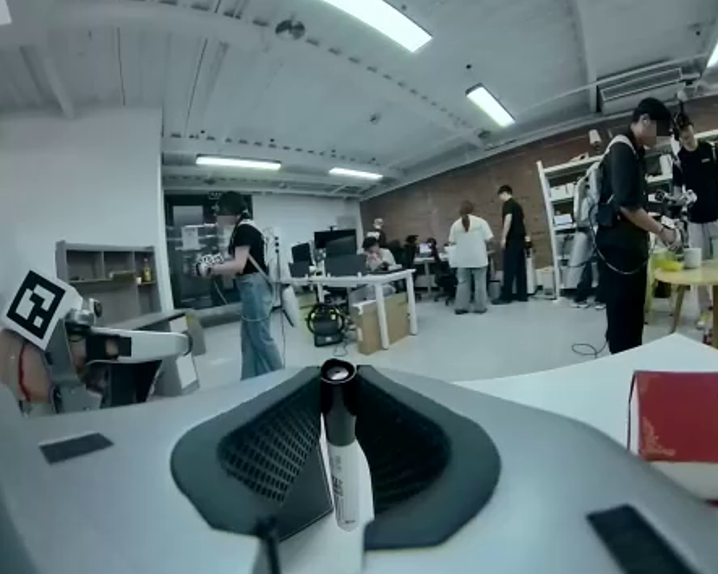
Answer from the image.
depth at the surface at (297, 101) = 2.3 metres.
depth reading for the surface at (313, 80) = 1.9 metres.
the surface at (470, 140) distance from viewpoint = 3.5 metres.
the surface at (425, 94) z distance from camera = 2.5 metres.
camera depth of the surface at (522, 146) = 3.4 metres.
lens-to-surface at (141, 154) distance = 1.7 metres.
camera depth of the surface at (211, 242) = 4.1 metres.
